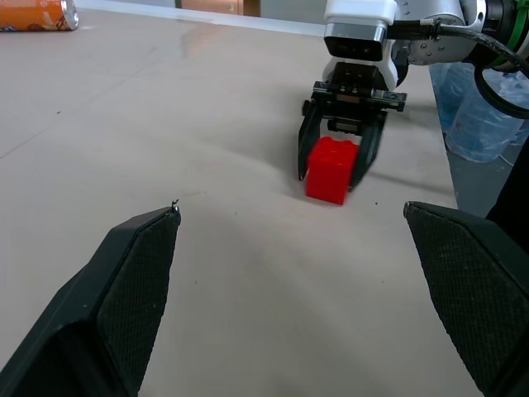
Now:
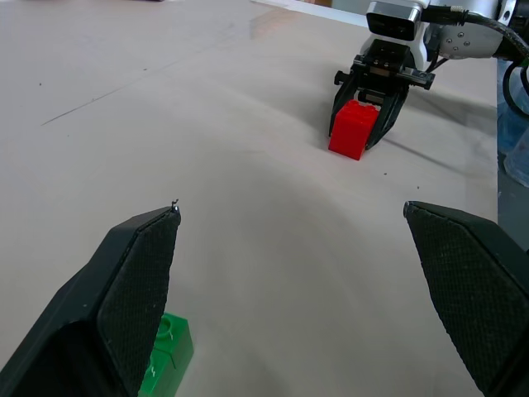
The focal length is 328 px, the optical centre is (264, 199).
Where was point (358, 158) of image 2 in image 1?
[341, 203]
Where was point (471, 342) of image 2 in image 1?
on the gripper
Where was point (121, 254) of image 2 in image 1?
on the gripper
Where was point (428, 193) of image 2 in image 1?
hidden
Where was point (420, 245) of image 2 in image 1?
on the gripper
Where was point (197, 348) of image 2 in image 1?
out of view
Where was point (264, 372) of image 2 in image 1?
out of view
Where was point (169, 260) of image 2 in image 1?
on the gripper
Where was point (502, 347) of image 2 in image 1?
on the gripper
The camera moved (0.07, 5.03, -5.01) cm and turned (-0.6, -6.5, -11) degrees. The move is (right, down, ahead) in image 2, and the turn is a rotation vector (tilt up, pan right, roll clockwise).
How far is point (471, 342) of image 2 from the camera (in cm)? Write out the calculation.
In image 1: it moves with the camera, so can't triangulate
Estimated depth ≈ 7.0 cm
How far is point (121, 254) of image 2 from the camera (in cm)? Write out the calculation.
In image 1: it moves with the camera, so can't triangulate
Estimated depth ≈ 6.7 cm
